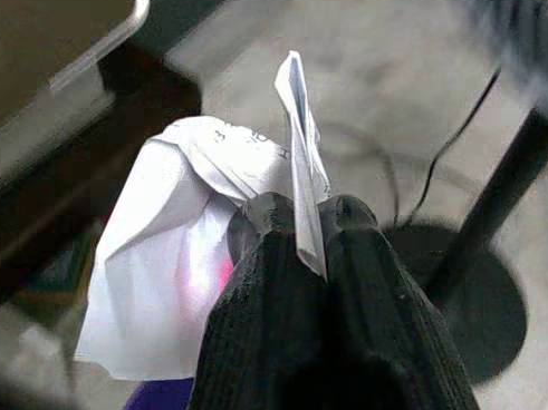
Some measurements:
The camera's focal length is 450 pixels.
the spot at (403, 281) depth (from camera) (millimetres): 67
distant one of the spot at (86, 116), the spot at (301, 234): spot at (86, 116)
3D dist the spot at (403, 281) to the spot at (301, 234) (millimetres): 17
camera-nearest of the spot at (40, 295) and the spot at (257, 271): spot at (257, 271)
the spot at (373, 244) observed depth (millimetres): 71
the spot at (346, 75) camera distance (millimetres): 1014
